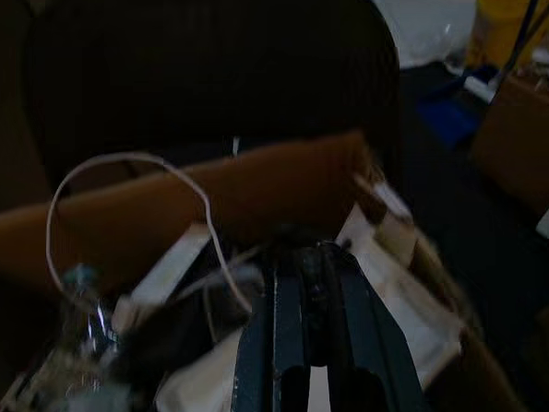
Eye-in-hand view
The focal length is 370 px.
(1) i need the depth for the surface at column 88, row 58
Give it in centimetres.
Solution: Roughly 38.3 centimetres.
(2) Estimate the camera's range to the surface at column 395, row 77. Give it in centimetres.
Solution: It's 35.7 centimetres away.
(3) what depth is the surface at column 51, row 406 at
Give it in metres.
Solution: Its depth is about 0.277 metres.
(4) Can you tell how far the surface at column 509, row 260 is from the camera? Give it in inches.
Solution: Approximately 33.6 inches.
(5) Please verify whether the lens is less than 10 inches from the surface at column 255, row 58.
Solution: No.
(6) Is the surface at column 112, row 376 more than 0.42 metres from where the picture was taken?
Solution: No.
